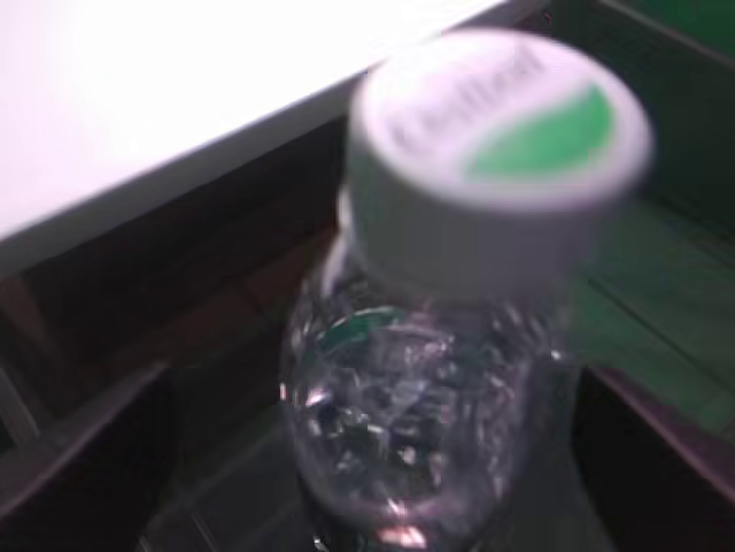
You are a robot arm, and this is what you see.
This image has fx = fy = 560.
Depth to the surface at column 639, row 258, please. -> The camera sees the surface at column 639, row 258 at a depth of 52.7 cm.
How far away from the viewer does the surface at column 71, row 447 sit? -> Looking through the camera, the surface at column 71, row 447 is about 8.4 cm away.
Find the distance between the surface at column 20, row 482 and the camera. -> In camera coordinates, the surface at column 20, row 482 has a depth of 7.4 cm.
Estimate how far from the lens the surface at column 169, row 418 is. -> Along the camera's viewing axis, the surface at column 169, row 418 is 11.7 cm out.
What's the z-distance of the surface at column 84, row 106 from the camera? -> In camera coordinates, the surface at column 84, row 106 has a depth of 23.8 cm.
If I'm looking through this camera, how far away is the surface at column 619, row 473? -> The camera depth at the surface at column 619, row 473 is 10.2 cm.
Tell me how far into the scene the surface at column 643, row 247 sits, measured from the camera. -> From the viewpoint of this photo, the surface at column 643, row 247 is 53.5 cm away.
